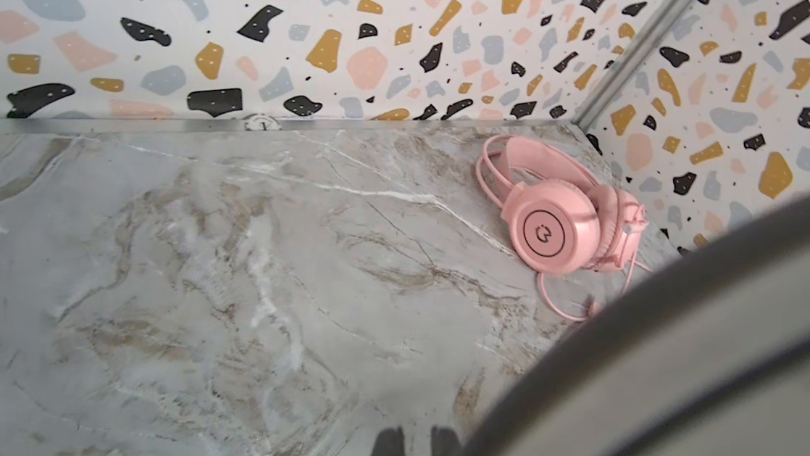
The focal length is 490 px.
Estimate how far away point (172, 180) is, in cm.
44.1
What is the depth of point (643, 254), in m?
0.72
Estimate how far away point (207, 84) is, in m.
0.51
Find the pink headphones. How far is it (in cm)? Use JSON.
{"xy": [575, 222], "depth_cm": 52.4}
